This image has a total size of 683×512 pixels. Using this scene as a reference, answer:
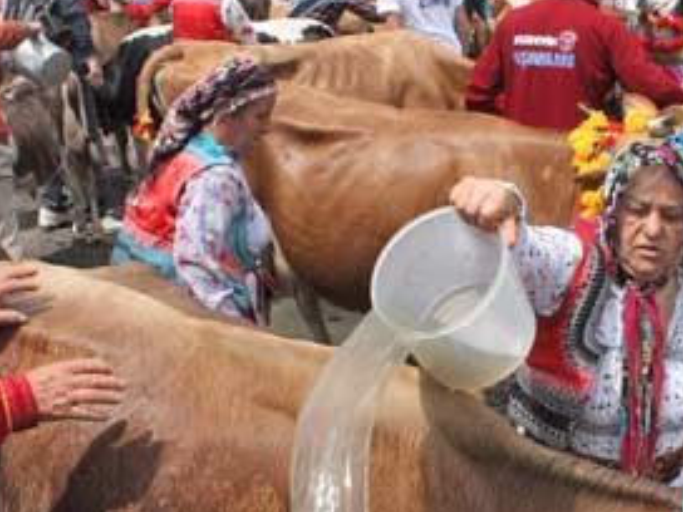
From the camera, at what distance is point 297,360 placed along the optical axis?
3590 millimetres

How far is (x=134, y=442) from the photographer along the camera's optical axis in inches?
142

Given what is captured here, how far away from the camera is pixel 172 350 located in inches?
145

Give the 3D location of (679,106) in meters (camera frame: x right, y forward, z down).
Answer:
(1.70, 6.76, -0.75)

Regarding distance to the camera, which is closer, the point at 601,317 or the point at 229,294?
the point at 601,317

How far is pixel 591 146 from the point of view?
166 inches

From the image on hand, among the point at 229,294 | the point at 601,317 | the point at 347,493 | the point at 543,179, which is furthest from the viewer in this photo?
the point at 543,179

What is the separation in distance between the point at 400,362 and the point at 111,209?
27.2 feet

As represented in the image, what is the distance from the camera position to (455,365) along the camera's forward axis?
3112 mm

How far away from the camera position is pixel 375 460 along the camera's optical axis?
336 cm

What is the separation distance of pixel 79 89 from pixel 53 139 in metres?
0.50

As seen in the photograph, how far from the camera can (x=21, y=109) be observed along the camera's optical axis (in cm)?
1016

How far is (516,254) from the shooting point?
3.60 meters

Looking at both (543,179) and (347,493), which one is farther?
(543,179)

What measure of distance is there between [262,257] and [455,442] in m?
1.88

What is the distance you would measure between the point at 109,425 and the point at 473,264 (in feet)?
3.58

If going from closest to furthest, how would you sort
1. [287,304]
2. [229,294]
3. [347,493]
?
[347,493]
[229,294]
[287,304]

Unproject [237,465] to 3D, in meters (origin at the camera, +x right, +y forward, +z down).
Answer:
(-0.27, 3.49, 0.54)

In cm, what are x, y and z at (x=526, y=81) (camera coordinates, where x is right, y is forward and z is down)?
(97, 710, -91)

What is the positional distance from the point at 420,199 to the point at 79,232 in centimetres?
448

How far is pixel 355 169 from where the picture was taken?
22.6 feet

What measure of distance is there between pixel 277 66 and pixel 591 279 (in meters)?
5.12
